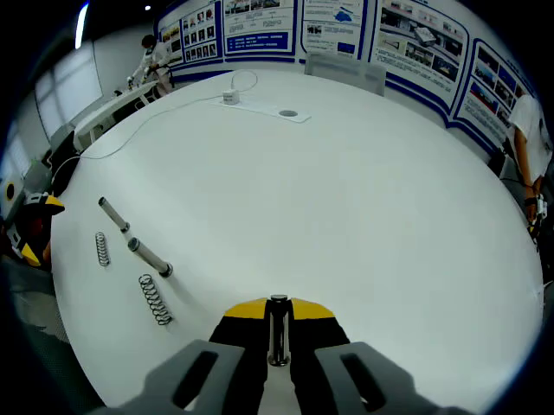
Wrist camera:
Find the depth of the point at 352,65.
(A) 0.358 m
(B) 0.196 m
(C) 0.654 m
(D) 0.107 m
C
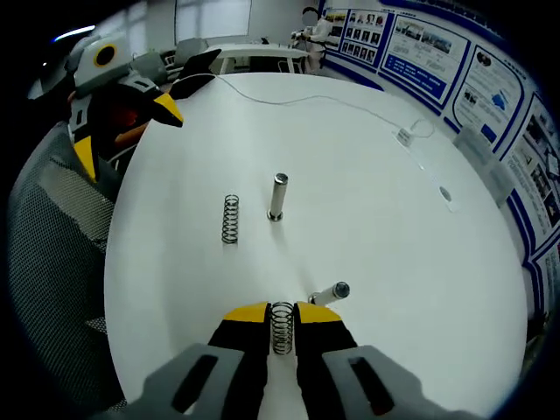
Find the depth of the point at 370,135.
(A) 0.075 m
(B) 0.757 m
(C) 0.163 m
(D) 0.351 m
D
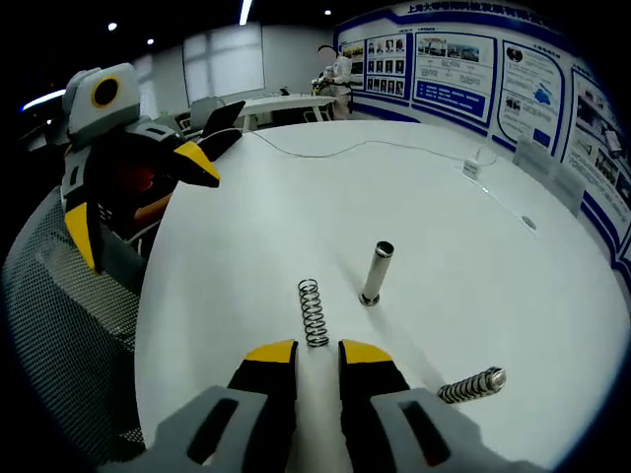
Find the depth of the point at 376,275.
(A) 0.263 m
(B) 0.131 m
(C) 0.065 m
B
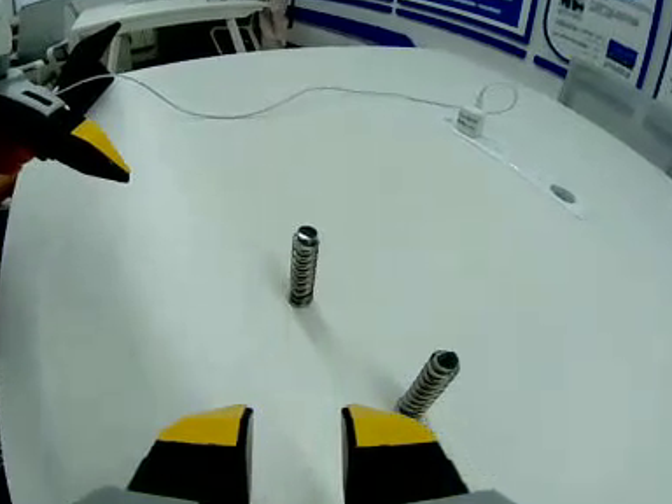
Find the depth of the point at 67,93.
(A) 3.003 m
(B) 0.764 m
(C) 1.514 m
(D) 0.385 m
D
